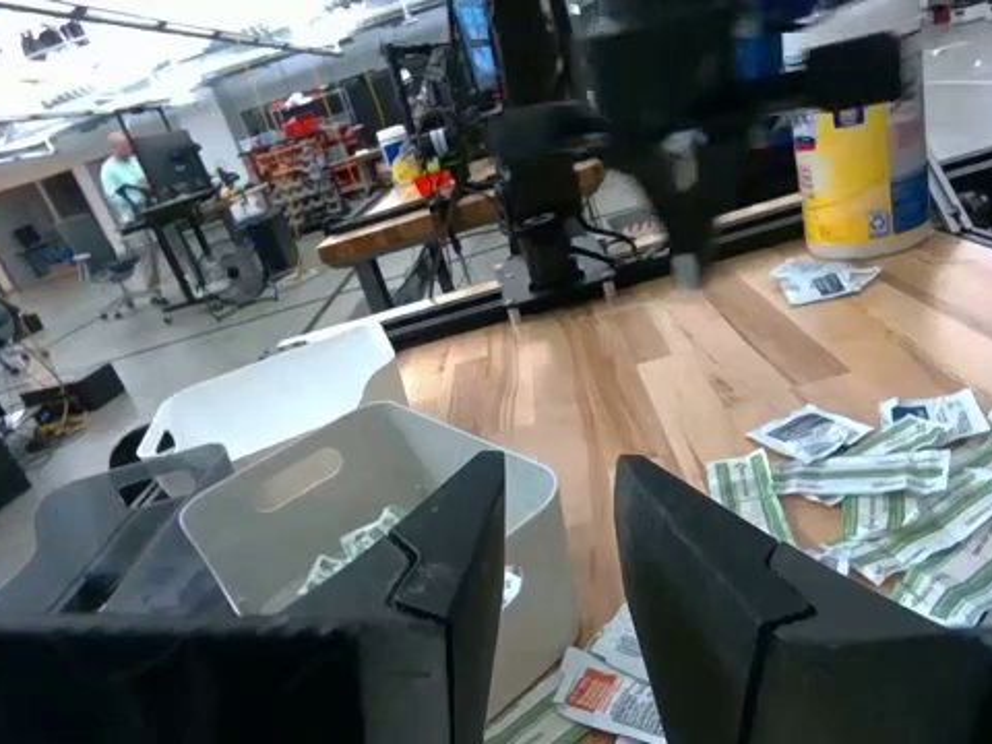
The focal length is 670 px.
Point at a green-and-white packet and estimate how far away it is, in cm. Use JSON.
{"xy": [980, 494], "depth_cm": 29.8}
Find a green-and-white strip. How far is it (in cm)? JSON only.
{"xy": [970, 577], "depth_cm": 26.2}
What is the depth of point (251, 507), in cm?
38.3
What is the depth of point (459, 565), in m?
0.068
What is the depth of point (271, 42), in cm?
429.3
